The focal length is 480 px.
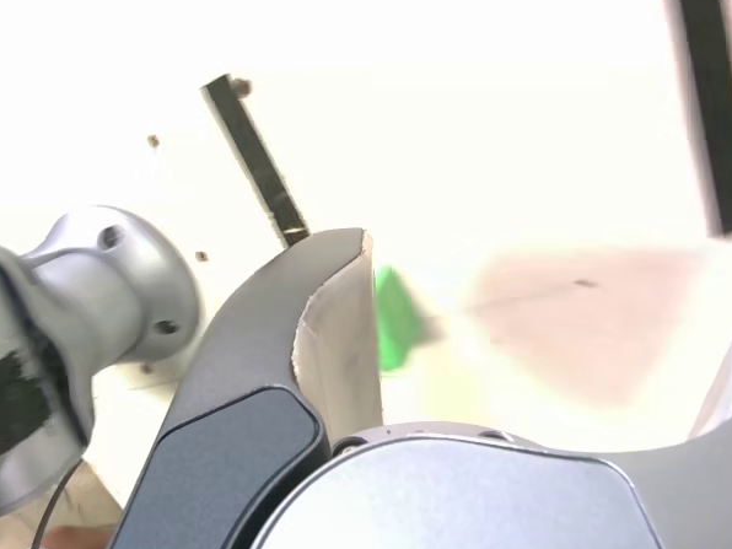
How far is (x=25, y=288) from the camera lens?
219 millimetres

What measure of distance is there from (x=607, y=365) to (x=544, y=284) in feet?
0.176

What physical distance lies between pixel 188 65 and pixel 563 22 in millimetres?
167

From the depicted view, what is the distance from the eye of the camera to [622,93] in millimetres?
184

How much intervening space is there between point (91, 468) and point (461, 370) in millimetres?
345

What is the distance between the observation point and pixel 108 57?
0.238 m

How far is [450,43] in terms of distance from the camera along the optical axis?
0.193 meters

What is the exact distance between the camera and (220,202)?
0.256m

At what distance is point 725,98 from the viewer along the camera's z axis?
17.5 cm

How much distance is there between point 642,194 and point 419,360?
0.443ft

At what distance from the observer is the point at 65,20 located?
23.6 cm

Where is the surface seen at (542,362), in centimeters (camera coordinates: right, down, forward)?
(9.0, 4.5, 24.3)

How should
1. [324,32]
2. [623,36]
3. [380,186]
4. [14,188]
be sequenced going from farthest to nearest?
[14,188], [380,186], [324,32], [623,36]

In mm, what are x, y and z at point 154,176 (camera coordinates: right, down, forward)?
(-115, -54, 261)

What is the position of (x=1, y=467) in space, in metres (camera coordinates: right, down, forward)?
(-0.155, 0.082, 0.202)

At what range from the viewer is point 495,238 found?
223 mm

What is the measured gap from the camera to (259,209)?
0.251 meters

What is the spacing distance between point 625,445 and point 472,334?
4.02 inches

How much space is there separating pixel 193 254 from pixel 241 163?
0.066 metres

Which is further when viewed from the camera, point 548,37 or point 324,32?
point 324,32

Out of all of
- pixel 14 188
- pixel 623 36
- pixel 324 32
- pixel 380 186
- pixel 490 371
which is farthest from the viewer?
pixel 14 188

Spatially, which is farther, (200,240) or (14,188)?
(14,188)

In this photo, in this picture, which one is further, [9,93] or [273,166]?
[9,93]
